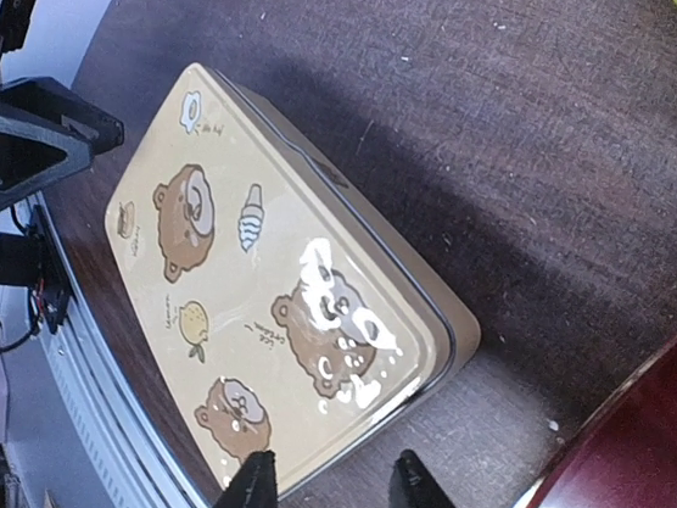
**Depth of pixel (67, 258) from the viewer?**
~380 mm

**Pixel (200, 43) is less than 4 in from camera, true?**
nope

